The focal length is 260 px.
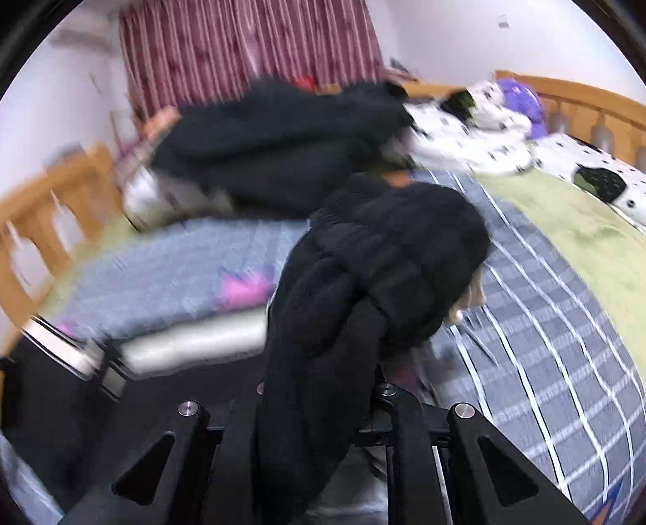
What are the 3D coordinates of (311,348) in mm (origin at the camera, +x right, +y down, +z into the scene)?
(-4, 27, 77)

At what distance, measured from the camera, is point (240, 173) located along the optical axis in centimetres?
43.0

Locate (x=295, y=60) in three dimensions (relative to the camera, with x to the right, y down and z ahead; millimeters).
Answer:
(-248, -1788, 1729)

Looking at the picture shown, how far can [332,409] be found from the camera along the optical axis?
0.225ft

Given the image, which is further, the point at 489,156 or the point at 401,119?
the point at 489,156

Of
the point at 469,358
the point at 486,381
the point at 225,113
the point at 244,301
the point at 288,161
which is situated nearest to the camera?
the point at 486,381

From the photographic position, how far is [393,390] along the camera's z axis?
80mm

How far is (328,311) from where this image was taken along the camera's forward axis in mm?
78

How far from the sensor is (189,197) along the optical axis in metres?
0.534

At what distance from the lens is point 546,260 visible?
0.772 feet

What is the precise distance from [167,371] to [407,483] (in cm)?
25.4

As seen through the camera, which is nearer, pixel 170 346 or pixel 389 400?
pixel 389 400

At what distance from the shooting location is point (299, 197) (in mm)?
406

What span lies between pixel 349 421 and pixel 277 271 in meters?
0.273

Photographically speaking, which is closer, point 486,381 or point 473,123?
point 486,381

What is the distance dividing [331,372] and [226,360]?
17.6 centimetres

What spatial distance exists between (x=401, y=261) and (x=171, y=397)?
0.771 feet

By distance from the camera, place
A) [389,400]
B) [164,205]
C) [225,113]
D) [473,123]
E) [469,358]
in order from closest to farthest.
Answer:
1. [389,400]
2. [469,358]
3. [225,113]
4. [164,205]
5. [473,123]

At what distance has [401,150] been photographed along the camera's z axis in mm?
571

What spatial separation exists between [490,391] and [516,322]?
0.083 metres

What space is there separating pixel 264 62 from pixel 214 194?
199.1 cm

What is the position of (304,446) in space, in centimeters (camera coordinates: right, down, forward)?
(-0.6, 5.5, 6.2)

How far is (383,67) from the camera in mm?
1867
